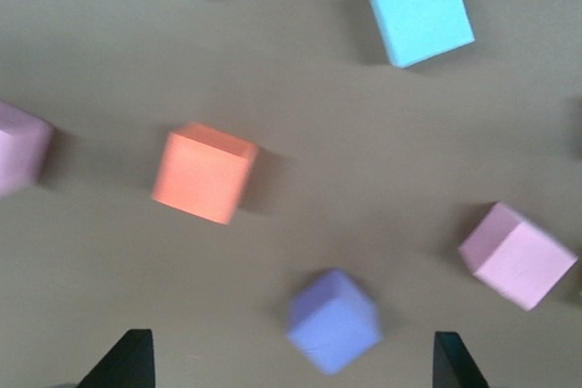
Query: In the photo, compared with the light blue block @ column 419, row 10, is the purple cube @ column 334, row 321 down or up?
Result: down
Query: In a straight line, is the orange block @ column 205, row 163 more than 42 cm from where the gripper's fingertips are? (Y/N)
Result: N
Query: To reach the orange block @ column 205, row 163, does the purple cube @ column 334, row 321 need to go left or right, judging by the image?
Result: left
